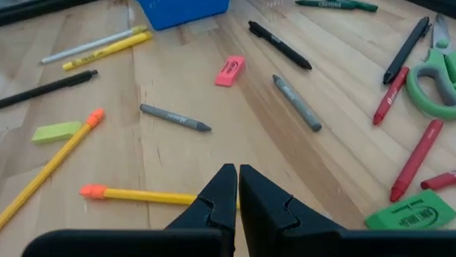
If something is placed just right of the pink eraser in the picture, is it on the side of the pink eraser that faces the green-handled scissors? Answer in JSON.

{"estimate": "yes"}

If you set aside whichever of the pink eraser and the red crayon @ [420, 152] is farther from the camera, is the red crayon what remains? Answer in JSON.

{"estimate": "yes"}

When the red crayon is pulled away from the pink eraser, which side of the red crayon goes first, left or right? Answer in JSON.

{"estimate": "right"}

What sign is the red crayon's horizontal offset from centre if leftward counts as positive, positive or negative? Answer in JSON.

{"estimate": "negative"}

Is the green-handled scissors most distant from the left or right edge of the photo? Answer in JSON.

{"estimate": "left"}

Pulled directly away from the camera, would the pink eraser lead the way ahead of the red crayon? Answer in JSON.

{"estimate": "yes"}

